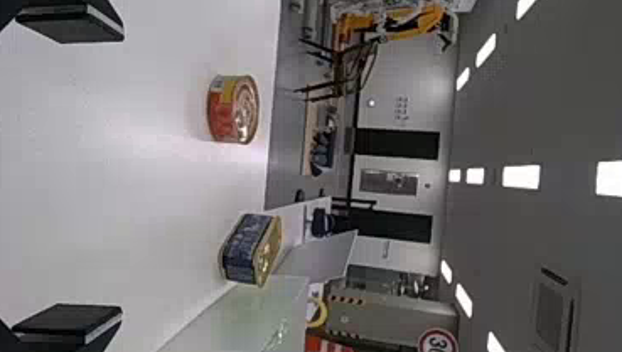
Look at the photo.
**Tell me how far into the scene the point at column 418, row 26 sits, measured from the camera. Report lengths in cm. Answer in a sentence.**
The point at column 418, row 26 lies at roughly 585.4 cm from the camera.

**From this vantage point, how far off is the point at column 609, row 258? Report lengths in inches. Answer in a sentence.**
Seen from the camera, the point at column 609, row 258 lies at a depth of 113.2 in.

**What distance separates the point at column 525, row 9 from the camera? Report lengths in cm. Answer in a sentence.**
In camera coordinates, the point at column 525, row 9 has a depth of 536.5 cm.

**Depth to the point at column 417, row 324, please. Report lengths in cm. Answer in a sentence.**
The z-distance from the camera to the point at column 417, row 324 is 789.6 cm.

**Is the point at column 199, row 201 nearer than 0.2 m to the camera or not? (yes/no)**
no

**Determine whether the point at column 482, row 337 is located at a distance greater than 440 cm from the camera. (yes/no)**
yes

